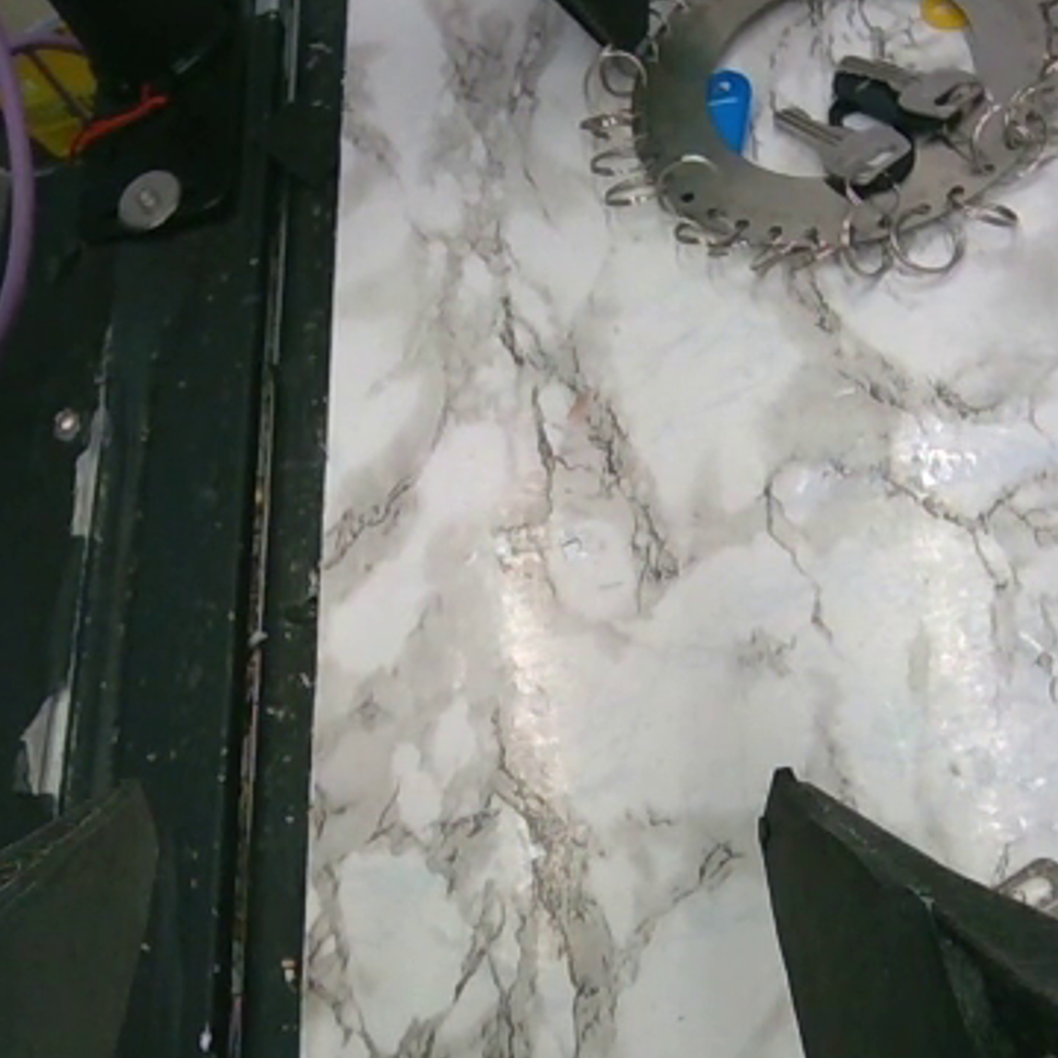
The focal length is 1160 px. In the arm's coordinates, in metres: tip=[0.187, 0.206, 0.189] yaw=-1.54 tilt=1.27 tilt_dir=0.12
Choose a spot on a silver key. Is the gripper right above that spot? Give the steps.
Silver key: at (868, 154)
Where the gripper would land: (665, 975)
Offset right in the image ≈ 0.084 m
Offset up in the image ≈ 0.253 m
Image right, in the arm's axes = (cos(yaw), sin(yaw)) = (cos(-1.54), sin(-1.54)) = (0.031, -1.000)
Image up, in the arm's axes = (-sin(yaw), cos(yaw)) = (1.000, 0.031)
Move = offset right × image right + offset up × image up = 0.084 × (0.031, -1.000) + 0.253 × (1.000, 0.031) = (0.256, -0.076) m
Goal = tip + move = (0.187, 0.206) + (0.256, -0.076) = (0.443, 0.130) m
Distance to move = √(0.256² + (-0.076)²) = 0.267 m
Lined up (within 0.02 m)? 0.267 ≥ 0.02, so no
